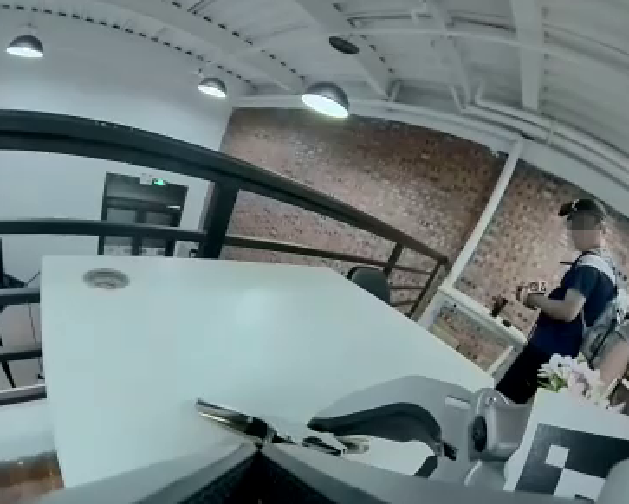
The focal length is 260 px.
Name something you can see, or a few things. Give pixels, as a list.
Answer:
- clip [271,430]
- person [570,297]

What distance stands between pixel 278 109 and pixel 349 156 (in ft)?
6.827

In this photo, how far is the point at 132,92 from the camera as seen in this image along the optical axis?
4.006 m

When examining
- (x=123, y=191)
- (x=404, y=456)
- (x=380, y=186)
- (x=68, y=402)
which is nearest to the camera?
(x=68, y=402)

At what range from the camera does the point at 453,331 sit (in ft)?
9.399

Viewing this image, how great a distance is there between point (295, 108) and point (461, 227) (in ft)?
11.659

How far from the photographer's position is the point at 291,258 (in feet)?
13.795

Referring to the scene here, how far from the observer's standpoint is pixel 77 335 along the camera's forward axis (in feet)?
0.623

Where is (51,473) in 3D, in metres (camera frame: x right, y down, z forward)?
(-0.817, 0.659, 0.362)

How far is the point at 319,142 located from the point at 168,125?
3097 millimetres

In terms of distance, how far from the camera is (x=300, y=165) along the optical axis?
15.169ft

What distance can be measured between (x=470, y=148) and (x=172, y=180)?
558.9 centimetres

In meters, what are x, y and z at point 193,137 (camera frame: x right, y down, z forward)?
(-2.508, -2.617, 5.342)

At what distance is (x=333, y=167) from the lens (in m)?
4.232

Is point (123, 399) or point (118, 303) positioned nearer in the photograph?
point (123, 399)

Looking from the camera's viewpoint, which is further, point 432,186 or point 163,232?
point 432,186

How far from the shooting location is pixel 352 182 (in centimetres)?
400.1

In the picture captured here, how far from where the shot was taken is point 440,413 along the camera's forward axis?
0.468 ft
